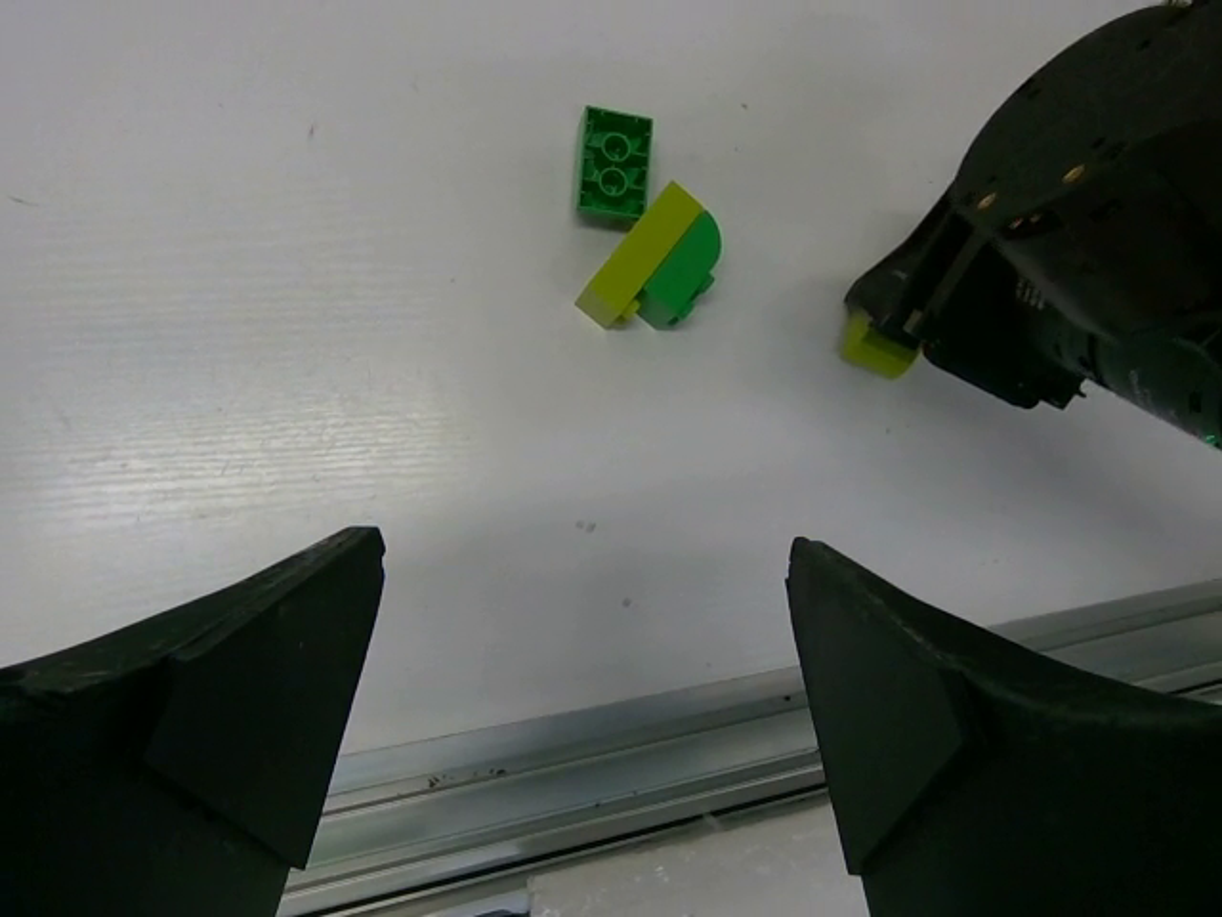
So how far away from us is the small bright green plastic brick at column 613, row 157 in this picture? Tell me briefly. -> The small bright green plastic brick at column 613, row 157 sits about 0.343 metres away.
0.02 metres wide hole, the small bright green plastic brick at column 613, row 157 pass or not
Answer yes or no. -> No
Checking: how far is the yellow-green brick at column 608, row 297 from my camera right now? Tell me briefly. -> It's 0.321 metres away.
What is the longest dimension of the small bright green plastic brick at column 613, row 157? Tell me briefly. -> My estimate is 0.050 metres.
